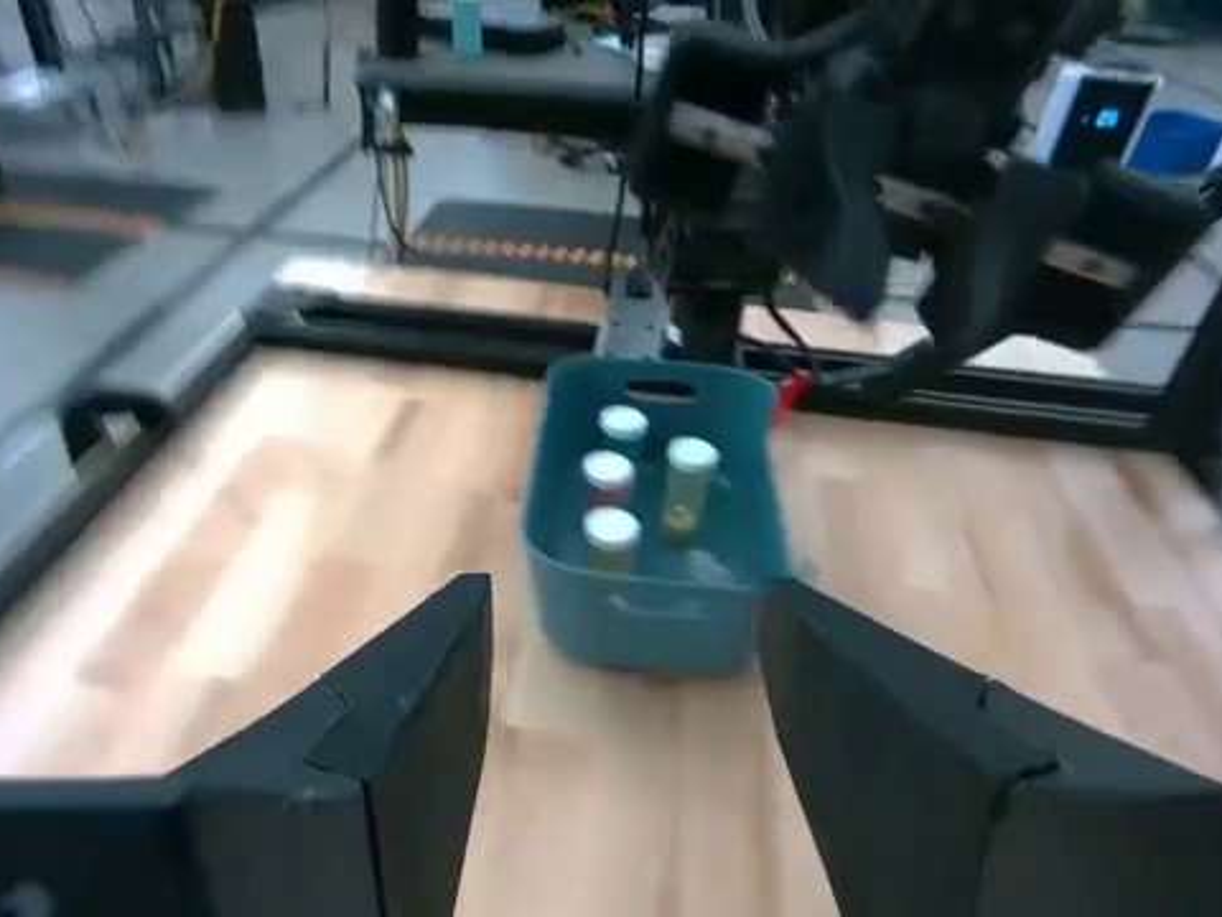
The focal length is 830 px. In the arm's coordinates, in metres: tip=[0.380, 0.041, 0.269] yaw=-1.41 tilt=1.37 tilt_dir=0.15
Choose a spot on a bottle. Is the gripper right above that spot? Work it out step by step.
Bottle: at (691, 454)
Spot straight below the gripper: below the image
Offset right in the image ≈ 0.077 m
Offset up in the image ≈ 0.346 m
Image right, in the arm's axes = (cos(yaw), sin(yaw)) = (cos(-1.41), sin(-1.41)) = (0.160, -0.987)
Image up, in the arm's axes = (-sin(yaw), cos(yaw)) = (0.987, 0.160)
Move = offset right · image right + offset up · image up = 0.077 · (0.160, -0.987) + 0.346 · (0.987, 0.160) = (0.354, -0.021) m
New position = tip + move = (0.380, 0.041) + (0.354, -0.021) = (0.734, 0.020) m
Length of the move = √(0.354² + (-0.021)²) = 0.355 m
Lined up (within 0.02 m)? 0.355 ≥ 0.02, so no
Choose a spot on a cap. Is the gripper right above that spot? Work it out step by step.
Cap: at (612, 531)
Spot straight below the gripper: below the image
Offset right in the image ≈ 0.026 m
Offset up in the image ≈ 0.267 m
Image right, in the arm's axes = (cos(yaw), sin(yaw)) = (cos(-1.41), sin(-1.41)) = (0.160, -0.987)
Image up, in the arm's axes = (-sin(yaw), cos(yaw)) = (0.987, 0.160)
Move = offset right · image right + offset up · image up = 0.026 · (0.160, -0.987) + 0.267 · (0.987, 0.160) = (0.268, 0.017) m
New position = tip + move = (0.380, 0.041) + (0.268, 0.017) = (0.648, 0.058) m
Length of the move = √(0.268² + 0.017²) = 0.269 m
Lined up (within 0.02 m)? 0.269 ≥ 0.02, so no
